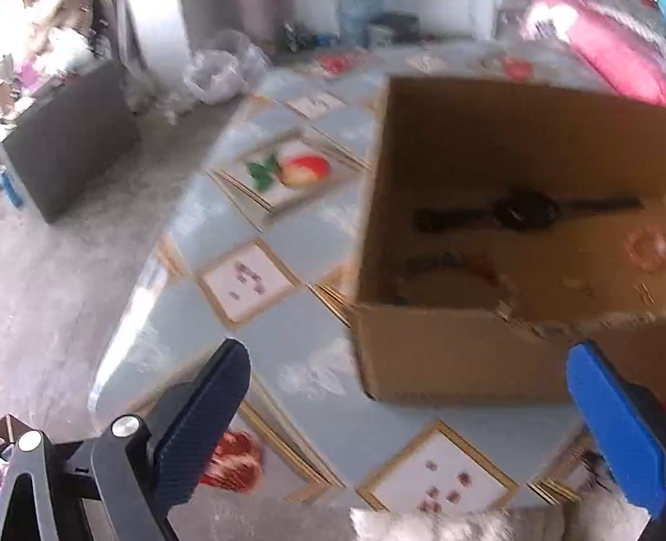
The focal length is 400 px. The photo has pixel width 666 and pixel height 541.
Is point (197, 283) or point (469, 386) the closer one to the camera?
point (469, 386)

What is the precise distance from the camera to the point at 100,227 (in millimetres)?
1199

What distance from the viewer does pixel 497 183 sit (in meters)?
0.344

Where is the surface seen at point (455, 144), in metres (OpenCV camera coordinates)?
(0.107, -0.112, 0.326)

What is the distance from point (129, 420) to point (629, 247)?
1.197 feet

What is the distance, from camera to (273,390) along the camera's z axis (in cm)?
26.5

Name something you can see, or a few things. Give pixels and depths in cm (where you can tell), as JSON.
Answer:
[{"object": "blue patterned cloth", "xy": [275, 204], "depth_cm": 38.4}, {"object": "dark grey box", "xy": [68, 139]}]

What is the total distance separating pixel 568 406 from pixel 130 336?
342 millimetres

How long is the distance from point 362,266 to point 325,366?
0.397ft

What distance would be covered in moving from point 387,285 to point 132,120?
159.1 cm

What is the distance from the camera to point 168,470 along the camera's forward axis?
69mm

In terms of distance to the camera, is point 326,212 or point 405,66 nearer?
point 326,212

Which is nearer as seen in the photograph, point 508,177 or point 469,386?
point 469,386

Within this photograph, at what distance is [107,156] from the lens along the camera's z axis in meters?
1.389

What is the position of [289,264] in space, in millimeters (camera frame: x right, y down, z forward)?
(-37, -5, 336)

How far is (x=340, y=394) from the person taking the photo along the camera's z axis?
258 millimetres

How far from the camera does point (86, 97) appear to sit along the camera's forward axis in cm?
118.2

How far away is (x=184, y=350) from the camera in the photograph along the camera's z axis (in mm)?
293
